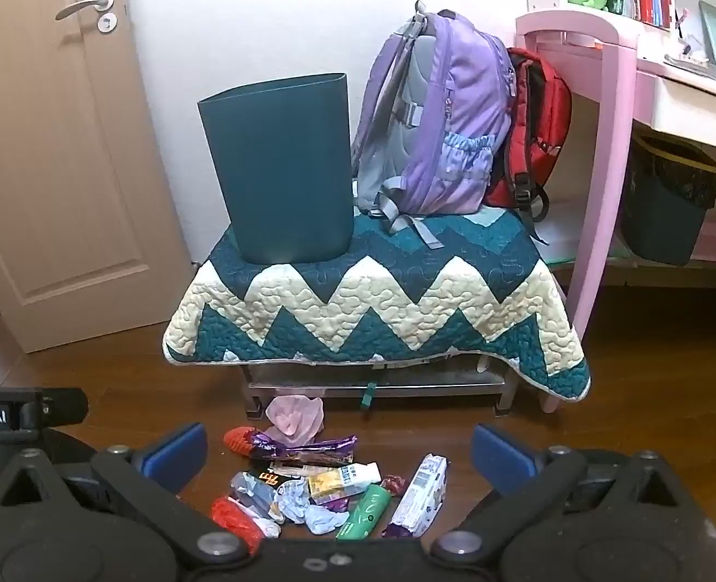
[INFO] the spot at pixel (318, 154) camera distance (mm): 563
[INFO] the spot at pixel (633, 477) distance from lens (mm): 67
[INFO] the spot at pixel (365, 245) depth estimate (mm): 701
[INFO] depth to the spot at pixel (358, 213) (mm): 819
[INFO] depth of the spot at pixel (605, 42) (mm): 432
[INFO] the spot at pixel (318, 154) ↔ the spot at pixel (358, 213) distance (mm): 265
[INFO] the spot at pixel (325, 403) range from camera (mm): 907
